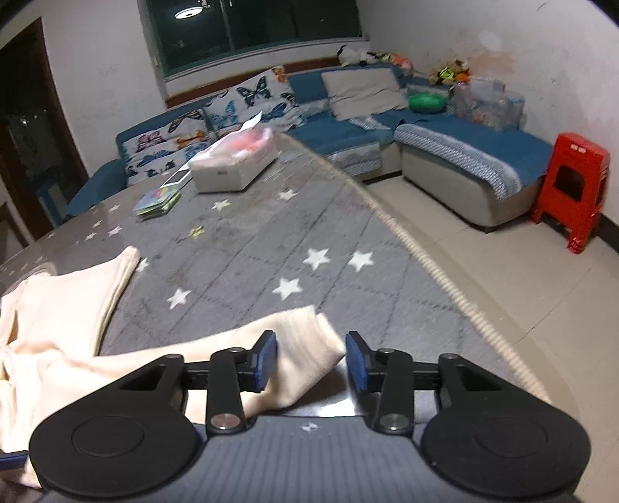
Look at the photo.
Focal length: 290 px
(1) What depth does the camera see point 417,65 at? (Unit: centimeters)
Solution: It's 187.2 cm away.
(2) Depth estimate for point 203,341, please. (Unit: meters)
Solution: Roughly 0.170 m.
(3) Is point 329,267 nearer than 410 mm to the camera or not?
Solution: Yes.
